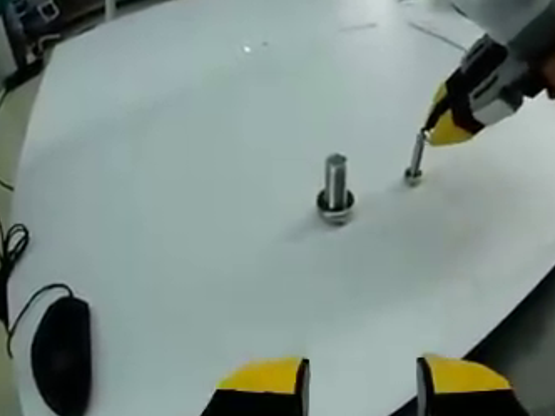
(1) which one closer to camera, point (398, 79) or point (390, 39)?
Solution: Closer: point (398, 79)
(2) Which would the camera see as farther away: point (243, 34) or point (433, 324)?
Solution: It would be point (243, 34).
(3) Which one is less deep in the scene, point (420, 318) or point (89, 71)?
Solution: Point (420, 318), I think.
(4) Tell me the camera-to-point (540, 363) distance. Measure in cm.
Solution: It's roughly 20.8 cm from the lens.
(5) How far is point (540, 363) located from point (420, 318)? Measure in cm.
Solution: About 11.4 cm, straight-line.
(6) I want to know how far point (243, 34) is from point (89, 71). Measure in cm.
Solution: I'd say 35.2 cm.
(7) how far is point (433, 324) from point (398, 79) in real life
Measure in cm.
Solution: About 39.0 cm apart.
